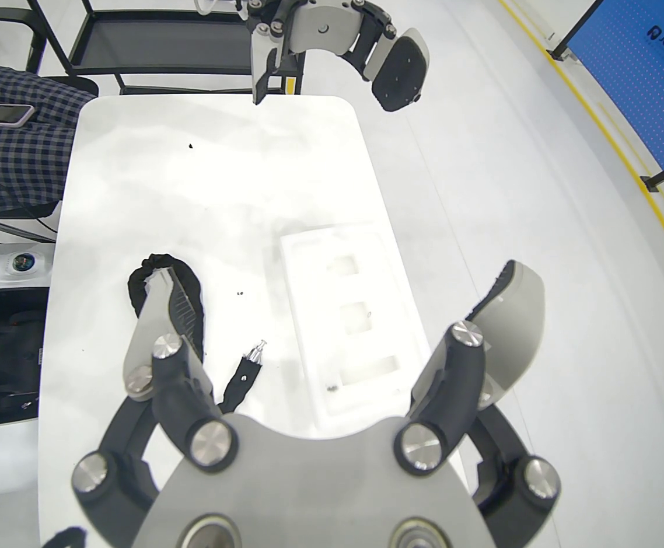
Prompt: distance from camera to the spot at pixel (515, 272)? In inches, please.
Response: Around 3.5 in.

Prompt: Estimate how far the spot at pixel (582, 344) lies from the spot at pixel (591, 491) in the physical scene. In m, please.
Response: Around 0.598 m.

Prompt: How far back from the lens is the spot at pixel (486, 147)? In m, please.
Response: Around 1.548 m.

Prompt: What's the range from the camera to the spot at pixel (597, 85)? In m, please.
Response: Around 2.066 m.

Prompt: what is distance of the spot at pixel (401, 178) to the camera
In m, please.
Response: Around 1.339 m.

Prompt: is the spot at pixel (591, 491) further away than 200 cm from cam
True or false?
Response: False.

